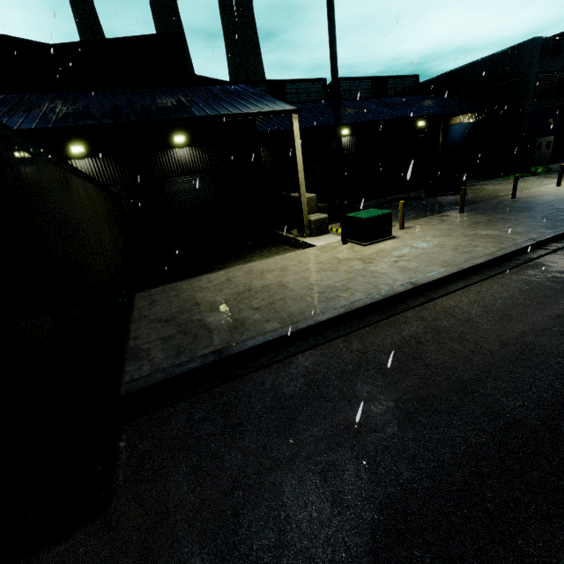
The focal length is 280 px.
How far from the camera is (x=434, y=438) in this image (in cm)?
358

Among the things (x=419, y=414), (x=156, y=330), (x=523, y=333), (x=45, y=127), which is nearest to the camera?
(x=419, y=414)

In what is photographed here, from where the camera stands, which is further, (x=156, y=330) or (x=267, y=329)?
(x=156, y=330)

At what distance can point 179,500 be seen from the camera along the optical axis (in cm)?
332

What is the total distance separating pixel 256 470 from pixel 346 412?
147 cm

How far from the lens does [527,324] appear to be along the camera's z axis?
5.43m

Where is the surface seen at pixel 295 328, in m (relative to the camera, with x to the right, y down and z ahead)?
(0.29, 0.97, 5.94)

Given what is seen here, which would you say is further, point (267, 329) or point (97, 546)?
point (267, 329)

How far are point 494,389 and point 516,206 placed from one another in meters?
13.0

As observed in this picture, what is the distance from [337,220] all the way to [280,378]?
13366mm

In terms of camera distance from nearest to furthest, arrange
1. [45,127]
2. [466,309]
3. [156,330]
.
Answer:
[466,309]
[156,330]
[45,127]

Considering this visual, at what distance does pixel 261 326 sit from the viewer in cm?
626

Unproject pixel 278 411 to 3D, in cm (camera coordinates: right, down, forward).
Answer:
(-6, 199, 432)

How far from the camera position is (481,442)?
345cm

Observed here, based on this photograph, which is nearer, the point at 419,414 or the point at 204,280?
the point at 419,414

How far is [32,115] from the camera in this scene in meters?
10.3

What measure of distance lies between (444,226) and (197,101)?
475 inches

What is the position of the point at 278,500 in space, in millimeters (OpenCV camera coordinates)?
(-35, 2450, 3168)

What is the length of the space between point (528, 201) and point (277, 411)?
1654 cm

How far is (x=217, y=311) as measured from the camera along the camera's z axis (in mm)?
7281

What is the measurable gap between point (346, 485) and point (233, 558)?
1.35 metres

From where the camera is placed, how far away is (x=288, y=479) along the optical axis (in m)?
3.36

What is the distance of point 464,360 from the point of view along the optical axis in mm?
4770
